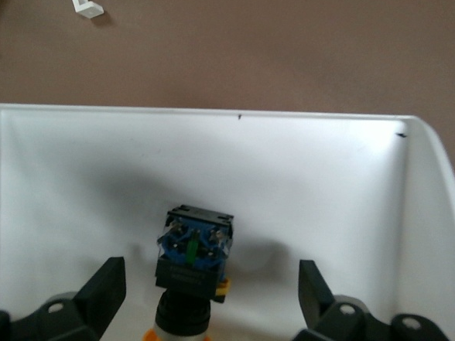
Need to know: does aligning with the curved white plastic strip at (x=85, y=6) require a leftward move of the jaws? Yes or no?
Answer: yes
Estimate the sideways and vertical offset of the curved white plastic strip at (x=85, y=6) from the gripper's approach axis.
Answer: 17.9 cm to the left, 22.7 cm up
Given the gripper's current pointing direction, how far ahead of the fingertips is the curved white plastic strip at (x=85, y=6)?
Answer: 24.8 cm
